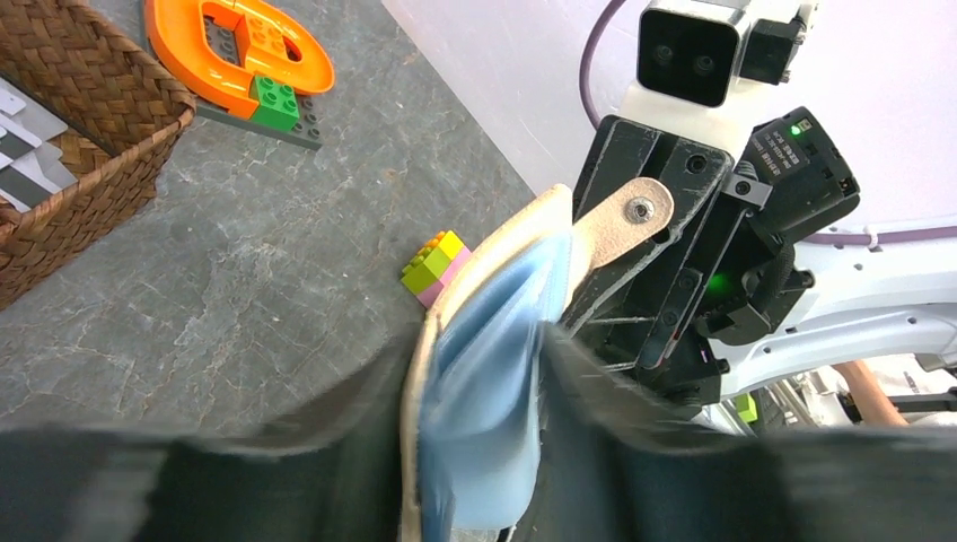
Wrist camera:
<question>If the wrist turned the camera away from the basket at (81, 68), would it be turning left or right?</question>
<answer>Right</answer>
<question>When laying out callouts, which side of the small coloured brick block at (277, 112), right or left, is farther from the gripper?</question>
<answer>Left</answer>
